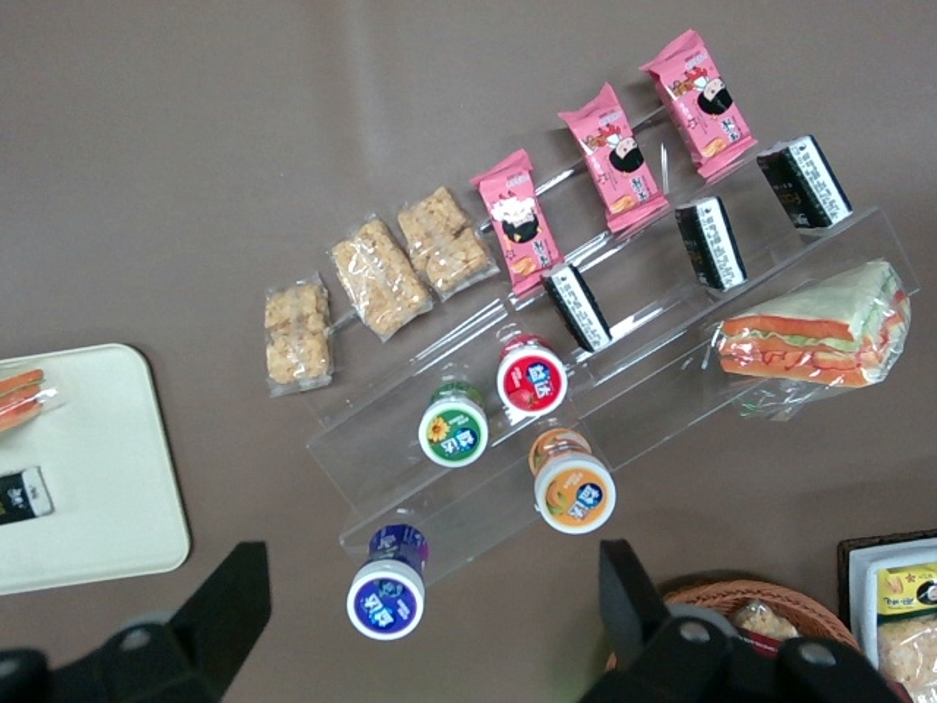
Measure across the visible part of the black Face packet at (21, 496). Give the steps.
Physical size ≈ 5.3 cm
Edge pixels: (16, 472), (27, 519)
Size in the image = √((27 − 16)² + (519 − 472)²) = 48 px
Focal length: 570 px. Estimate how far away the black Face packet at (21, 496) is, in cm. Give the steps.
Distance from the camera = focal length × physical size ÷ size in the image = 570 × 5.3 ÷ 48 = 62.9 cm
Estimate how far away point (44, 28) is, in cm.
56.7
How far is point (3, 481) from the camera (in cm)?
61.0
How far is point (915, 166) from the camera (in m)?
0.575
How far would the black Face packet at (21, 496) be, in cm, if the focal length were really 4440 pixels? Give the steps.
Distance from the camera = focal length × physical size ÷ size in the image = 4440 × 5.3 ÷ 48 = 490.2 cm
